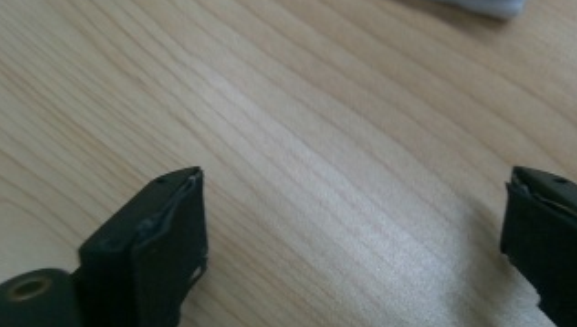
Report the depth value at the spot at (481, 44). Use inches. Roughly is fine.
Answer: 5 in, roughly.
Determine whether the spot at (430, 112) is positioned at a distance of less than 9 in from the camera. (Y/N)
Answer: Y.
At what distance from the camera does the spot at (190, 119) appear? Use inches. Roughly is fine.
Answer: About 5 in.
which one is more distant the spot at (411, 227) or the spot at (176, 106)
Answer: The spot at (176, 106) is further away.
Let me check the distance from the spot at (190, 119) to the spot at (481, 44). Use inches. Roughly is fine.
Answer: Just about 4 in.
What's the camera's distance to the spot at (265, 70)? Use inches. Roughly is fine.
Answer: Close to 5 in.
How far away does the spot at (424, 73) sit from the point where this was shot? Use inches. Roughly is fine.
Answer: Roughly 5 in from the viewpoint.
